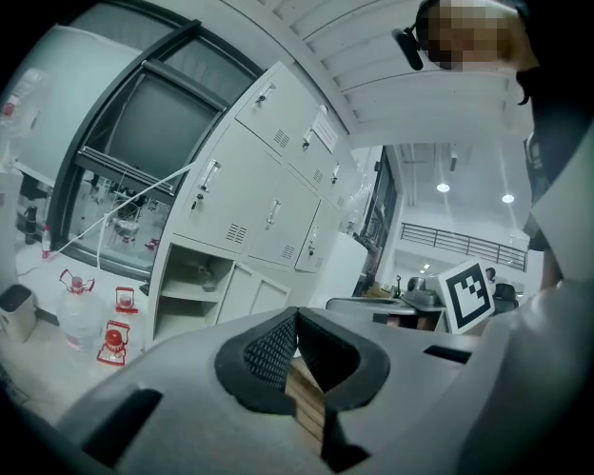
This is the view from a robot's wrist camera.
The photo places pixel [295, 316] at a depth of 3.8 inches.
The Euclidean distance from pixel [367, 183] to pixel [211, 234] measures 55.2 inches.
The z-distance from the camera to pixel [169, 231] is 14.5 inches.
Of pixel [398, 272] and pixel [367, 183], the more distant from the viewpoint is pixel [398, 272].
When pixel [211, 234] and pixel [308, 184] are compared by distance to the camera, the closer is pixel [211, 234].
